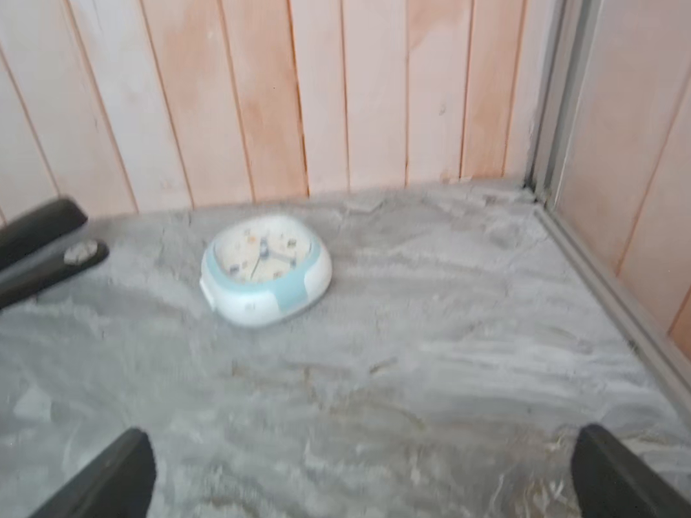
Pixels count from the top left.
Let me know the depth of pixel [645, 334]. (in inches) Reply in plain English.
=> The range from the camera to pixel [645, 334] is 14.3 inches.
Which one is closer to the lens, pixel [201, 318] or pixel [579, 66], in this image? Reply in plain English.
=> In this photo, of pixel [201, 318] and pixel [579, 66], the one closer to the camera is pixel [201, 318].
In terms of depth, which comes first from the camera: pixel [465, 363] or pixel [64, 314]? Reply in plain English.
=> Looking at pixel [465, 363] and pixel [64, 314], what sits nearer the lens is pixel [465, 363].
distance from pixel [201, 318] to pixel [64, 314] in inches? Reply in plain English.
=> distance from pixel [201, 318] to pixel [64, 314] is roughly 4.6 inches
How far does the camera sit from pixel [167, 207] in inches? Reply in plain English.
=> The distance between the lens and pixel [167, 207] is 20.1 inches.
